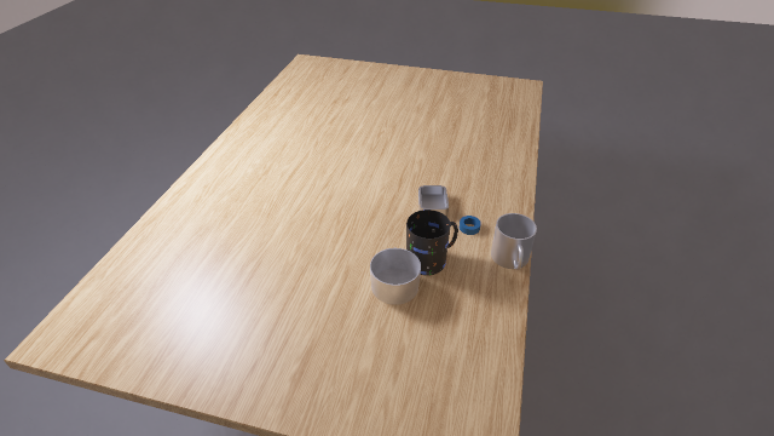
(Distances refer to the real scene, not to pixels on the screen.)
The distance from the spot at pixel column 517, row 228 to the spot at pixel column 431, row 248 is 0.239 m.
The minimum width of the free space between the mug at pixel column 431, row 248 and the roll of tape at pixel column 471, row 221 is 0.075 m.
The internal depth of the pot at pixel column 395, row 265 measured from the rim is 0.061 m.
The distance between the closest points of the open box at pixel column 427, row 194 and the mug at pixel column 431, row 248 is 0.104 m.
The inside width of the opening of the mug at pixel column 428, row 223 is 0.095 m.
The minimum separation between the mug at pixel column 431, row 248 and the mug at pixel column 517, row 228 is 0.084 m.
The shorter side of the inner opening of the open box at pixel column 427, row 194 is 0.063 m.
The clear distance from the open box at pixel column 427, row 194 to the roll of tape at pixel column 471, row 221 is 0.041 m.
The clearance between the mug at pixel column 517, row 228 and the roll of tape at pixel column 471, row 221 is 0.058 m.
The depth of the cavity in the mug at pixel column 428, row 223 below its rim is 0.113 m.
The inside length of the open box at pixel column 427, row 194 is 0.090 m.
